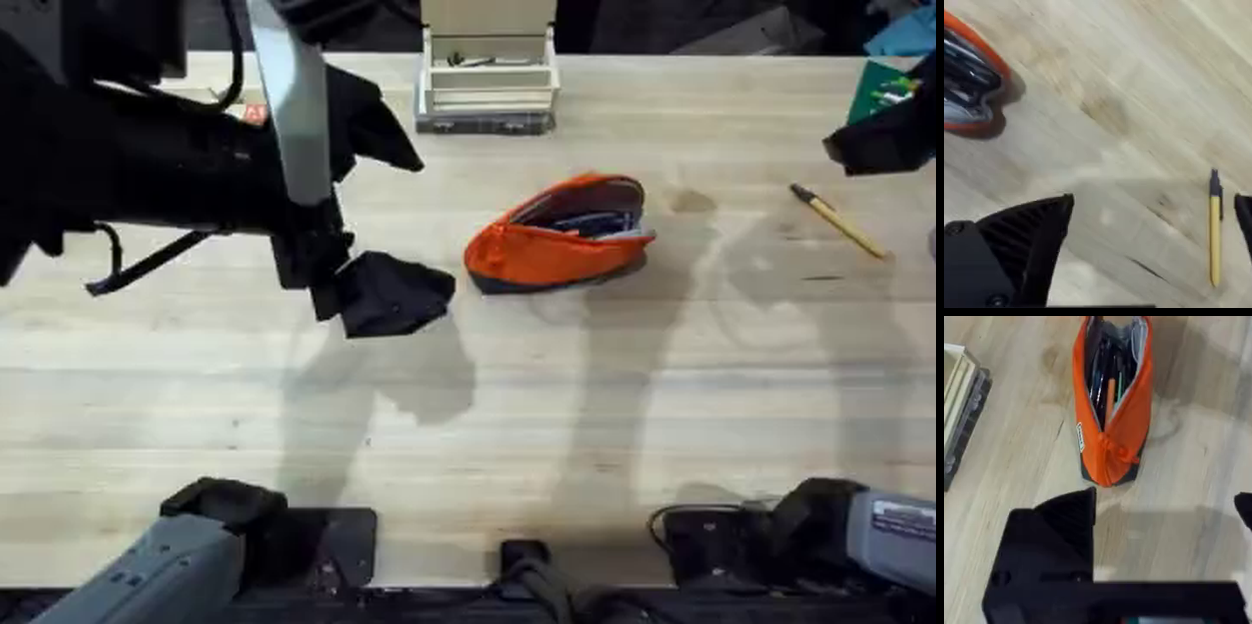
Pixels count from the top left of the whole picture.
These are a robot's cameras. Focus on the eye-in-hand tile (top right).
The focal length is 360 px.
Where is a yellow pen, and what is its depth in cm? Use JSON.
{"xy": [1215, 239], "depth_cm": 44.3}
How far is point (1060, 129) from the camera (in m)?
0.404
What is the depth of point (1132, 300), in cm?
42.6
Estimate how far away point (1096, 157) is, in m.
0.414
